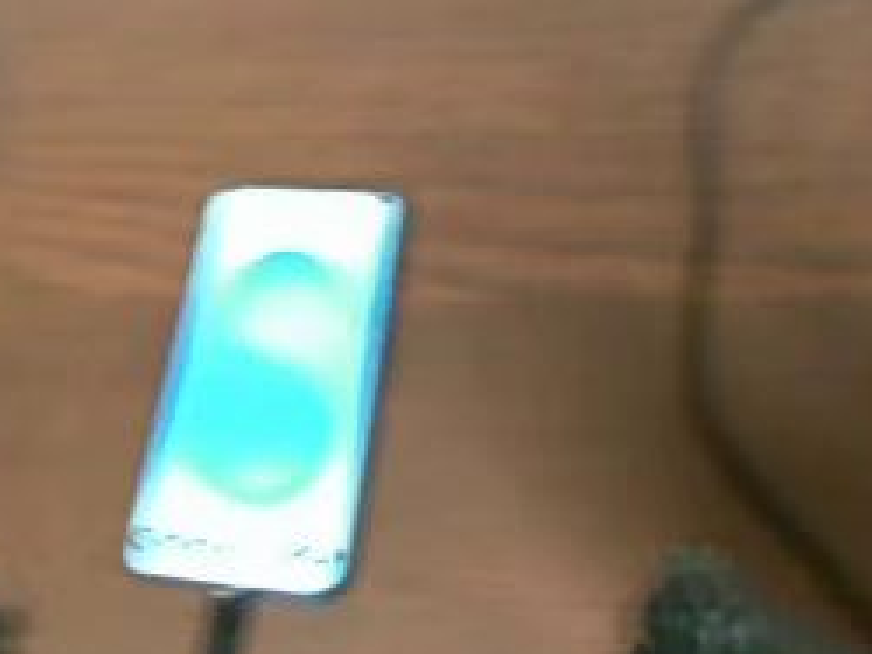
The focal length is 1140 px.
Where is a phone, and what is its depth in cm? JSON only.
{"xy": [257, 470], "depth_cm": 39.8}
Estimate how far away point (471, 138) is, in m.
0.461
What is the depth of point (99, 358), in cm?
43.8
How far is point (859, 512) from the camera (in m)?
0.359
